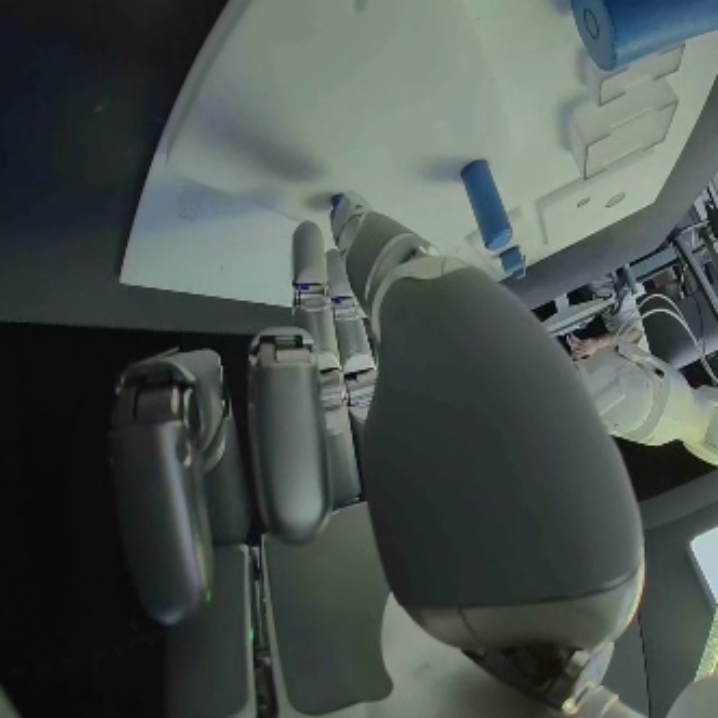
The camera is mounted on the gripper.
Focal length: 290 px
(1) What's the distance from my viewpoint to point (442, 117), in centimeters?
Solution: About 11.1 centimeters from the camera.
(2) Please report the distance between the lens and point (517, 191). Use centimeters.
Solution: That's 17.4 centimeters.
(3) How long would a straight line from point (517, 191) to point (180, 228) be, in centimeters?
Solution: Close to 22.1 centimeters.
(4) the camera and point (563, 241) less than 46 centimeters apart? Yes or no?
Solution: yes
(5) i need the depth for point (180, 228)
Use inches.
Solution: Maybe 5.6 inches.
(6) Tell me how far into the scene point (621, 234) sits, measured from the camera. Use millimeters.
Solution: 305 millimeters.
